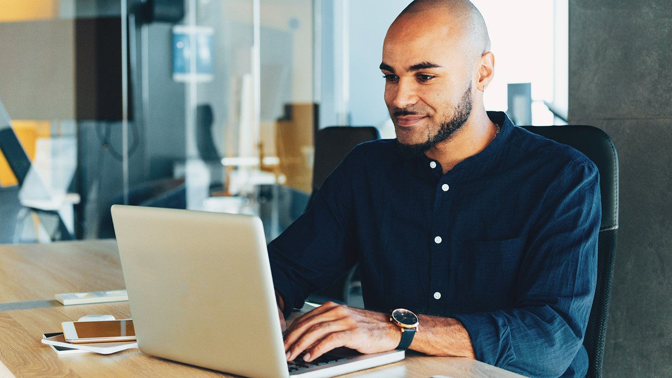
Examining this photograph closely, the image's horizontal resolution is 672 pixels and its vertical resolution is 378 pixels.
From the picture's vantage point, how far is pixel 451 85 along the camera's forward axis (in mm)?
1464

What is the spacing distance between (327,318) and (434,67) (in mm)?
663

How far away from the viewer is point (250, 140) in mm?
5000

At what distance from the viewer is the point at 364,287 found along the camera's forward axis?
1.57 m

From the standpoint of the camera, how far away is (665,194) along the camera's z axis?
1.73 m

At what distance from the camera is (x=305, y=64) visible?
5.10m

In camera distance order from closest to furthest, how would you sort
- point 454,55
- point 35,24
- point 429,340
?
point 429,340, point 454,55, point 35,24

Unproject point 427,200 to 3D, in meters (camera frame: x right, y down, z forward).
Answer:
(0.20, 0.03, 1.48)

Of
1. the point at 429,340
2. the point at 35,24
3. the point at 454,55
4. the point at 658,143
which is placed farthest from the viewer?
the point at 35,24

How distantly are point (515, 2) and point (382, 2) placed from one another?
1.70m

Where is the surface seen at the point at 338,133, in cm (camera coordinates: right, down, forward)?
(1, -23, 276)

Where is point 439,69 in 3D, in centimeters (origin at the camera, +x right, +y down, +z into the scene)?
(22, -26, 145)

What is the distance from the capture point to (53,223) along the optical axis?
459 cm

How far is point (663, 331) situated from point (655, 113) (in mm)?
568

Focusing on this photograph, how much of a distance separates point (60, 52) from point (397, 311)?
4078 mm

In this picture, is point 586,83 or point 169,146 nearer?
point 586,83

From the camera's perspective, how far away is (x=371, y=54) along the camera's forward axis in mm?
4688

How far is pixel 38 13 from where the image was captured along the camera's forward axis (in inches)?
174

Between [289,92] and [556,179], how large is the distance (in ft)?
12.8

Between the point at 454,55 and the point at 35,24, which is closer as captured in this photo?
the point at 454,55

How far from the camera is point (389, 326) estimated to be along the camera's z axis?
3.42ft

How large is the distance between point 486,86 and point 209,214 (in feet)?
2.92

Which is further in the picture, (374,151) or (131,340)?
(374,151)
